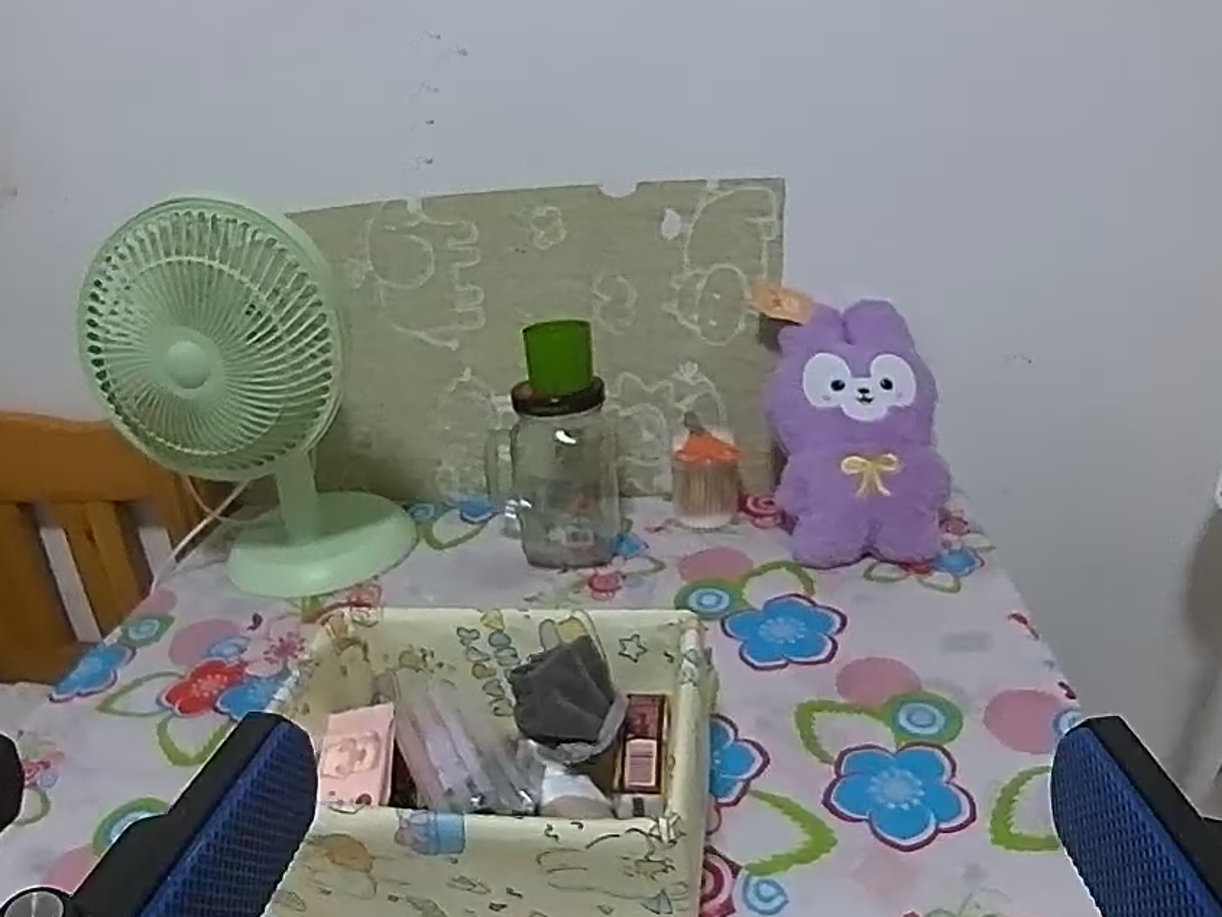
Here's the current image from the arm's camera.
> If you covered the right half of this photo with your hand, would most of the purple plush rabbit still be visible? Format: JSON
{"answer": "no"}
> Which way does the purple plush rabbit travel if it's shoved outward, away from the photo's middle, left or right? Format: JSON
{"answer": "right"}
